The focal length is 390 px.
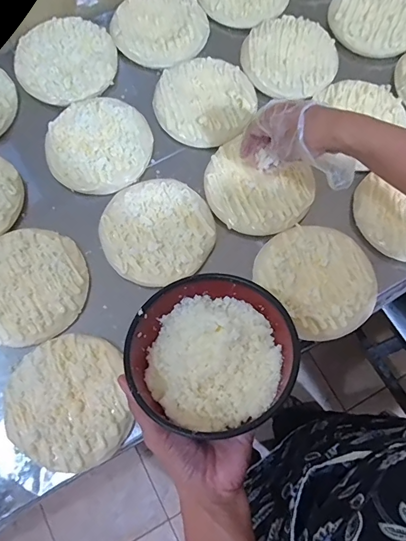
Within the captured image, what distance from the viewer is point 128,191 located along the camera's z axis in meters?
0.527

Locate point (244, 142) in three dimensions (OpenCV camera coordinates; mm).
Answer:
(52, -160, 494)

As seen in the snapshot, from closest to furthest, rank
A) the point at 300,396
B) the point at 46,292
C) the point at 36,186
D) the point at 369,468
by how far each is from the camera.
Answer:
the point at 369,468 < the point at 46,292 < the point at 36,186 < the point at 300,396

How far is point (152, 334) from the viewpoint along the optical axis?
1.227 ft

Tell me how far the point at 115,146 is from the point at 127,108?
61 mm

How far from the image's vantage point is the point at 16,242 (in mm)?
495

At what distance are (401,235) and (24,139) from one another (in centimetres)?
53.4

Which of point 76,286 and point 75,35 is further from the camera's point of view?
point 75,35

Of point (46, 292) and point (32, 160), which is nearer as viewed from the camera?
point (46, 292)

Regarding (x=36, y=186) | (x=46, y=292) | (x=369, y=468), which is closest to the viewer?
(x=369, y=468)

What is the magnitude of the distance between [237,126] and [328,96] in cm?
14.5

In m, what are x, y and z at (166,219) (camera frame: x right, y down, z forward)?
(-0.048, -0.068, 0.519)

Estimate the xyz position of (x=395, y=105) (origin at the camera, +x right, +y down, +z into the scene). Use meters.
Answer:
(0.274, -0.235, 0.560)

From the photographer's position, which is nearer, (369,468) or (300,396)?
(369,468)

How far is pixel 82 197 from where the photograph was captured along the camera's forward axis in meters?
0.545

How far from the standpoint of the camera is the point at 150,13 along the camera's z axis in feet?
2.030

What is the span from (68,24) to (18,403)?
0.547 meters

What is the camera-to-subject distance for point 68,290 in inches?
19.10

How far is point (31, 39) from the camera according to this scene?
59.5 cm

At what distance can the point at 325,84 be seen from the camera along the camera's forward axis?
58.7cm

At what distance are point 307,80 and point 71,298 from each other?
0.461 meters

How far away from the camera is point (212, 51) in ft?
2.024

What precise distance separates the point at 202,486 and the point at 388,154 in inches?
13.16
